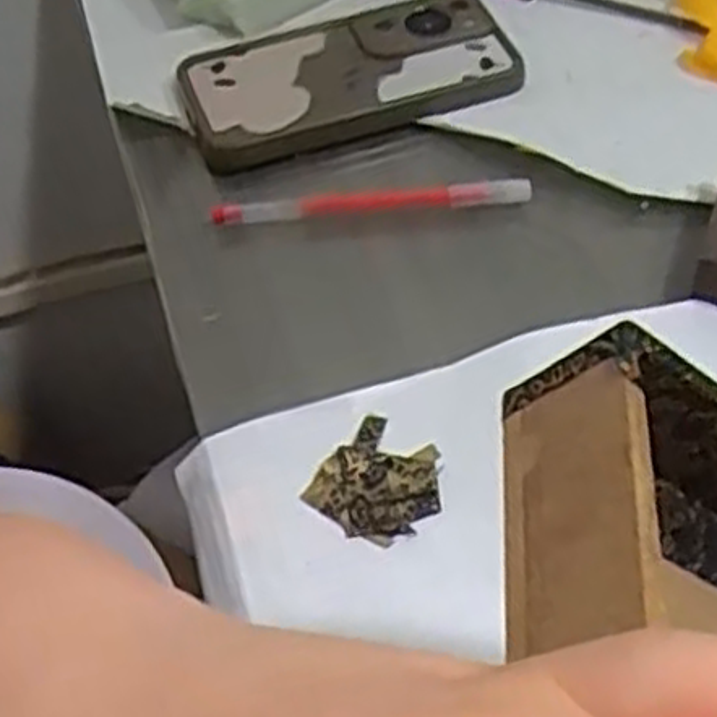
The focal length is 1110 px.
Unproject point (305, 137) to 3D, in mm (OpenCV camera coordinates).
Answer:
(-25, -107, 550)

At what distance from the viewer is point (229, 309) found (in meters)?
0.533

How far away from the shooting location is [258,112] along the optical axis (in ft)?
1.803

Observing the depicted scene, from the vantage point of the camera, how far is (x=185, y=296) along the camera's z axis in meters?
0.530

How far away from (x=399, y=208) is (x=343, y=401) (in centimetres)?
11.1

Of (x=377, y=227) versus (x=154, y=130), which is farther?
(x=154, y=130)

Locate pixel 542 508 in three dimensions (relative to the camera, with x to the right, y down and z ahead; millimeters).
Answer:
(32, 26, 193)

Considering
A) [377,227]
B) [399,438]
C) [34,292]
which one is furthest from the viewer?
[34,292]

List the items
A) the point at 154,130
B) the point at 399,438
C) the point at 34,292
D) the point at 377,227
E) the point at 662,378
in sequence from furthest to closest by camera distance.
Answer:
the point at 34,292
the point at 154,130
the point at 377,227
the point at 399,438
the point at 662,378

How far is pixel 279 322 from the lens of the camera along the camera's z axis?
1.760 ft

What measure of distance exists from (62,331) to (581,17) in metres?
0.592

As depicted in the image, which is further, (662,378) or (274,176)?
(274,176)

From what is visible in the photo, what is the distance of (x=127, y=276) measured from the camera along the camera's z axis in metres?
0.979

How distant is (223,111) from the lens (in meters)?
0.550

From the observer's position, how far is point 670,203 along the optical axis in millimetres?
497

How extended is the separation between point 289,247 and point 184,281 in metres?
0.052

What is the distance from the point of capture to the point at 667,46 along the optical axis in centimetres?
57.3

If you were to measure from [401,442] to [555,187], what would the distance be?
16.1cm

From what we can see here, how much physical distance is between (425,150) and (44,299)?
1.765ft

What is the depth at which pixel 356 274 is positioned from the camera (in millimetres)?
522

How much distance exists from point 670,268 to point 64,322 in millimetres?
668

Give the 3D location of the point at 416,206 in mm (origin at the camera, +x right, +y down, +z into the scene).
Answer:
(26, -69, 510)

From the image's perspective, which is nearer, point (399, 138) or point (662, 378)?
point (662, 378)
